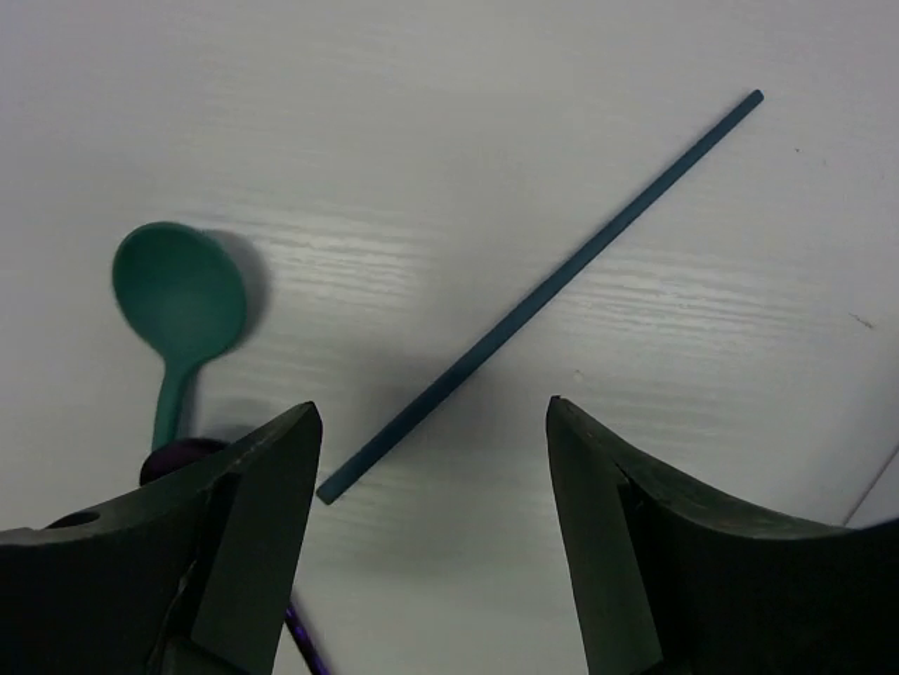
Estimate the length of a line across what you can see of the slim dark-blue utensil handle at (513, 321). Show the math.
Physical span ≈ 19.5 cm
Endpoints: (320, 499), (762, 93)
Span in the image = sqrt((762 - 320)^2 + (499 - 93)^2) = 600 px
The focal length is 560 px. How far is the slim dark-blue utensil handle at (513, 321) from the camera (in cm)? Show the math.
Depth = focal length * physical span / span in the image = 560 * 19.5 / 600 = 18.2 cm
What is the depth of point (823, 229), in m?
0.179
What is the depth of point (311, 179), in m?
0.178
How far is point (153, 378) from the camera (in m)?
0.185
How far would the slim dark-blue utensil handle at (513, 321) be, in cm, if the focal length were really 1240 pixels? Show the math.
Depth = focal length * physical span / span in the image = 1240 * 19.5 / 600 = 40.3 cm
